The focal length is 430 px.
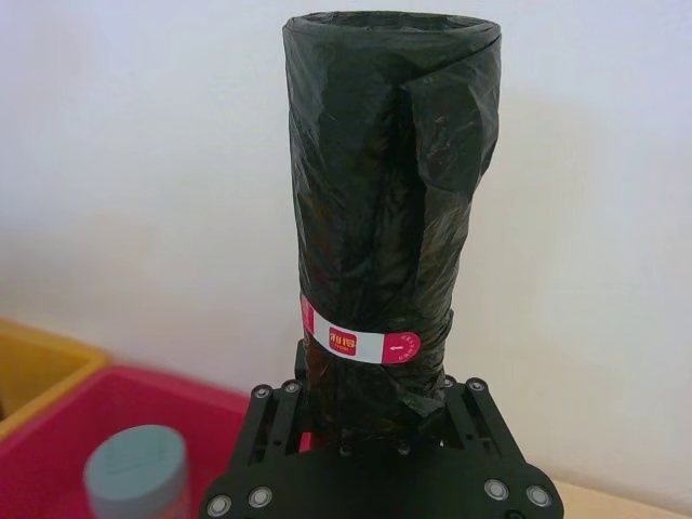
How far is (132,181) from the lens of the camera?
0.275 metres

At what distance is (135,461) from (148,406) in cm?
8.8

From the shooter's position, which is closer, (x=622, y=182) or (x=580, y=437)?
(x=622, y=182)

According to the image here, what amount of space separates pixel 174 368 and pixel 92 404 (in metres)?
0.058

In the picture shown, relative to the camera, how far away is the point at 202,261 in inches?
10.96

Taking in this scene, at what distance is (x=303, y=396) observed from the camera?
0.140 m

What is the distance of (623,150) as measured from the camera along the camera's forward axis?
177 millimetres

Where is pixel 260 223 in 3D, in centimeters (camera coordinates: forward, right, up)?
(25.3, -5.2, 2.2)

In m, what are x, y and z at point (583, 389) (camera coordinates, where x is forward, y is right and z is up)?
(0.218, 0.122, -0.068)

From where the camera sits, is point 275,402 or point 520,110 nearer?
point 275,402

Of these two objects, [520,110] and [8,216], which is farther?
[8,216]

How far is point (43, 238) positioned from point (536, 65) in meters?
0.349

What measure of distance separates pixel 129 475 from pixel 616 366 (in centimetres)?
25.4

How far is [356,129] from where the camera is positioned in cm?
7.7

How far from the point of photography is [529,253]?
0.203 meters

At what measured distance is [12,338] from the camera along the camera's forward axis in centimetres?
33.7

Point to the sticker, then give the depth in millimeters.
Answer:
(359, 344), 104 millimeters

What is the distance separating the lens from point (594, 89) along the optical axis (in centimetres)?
17.4
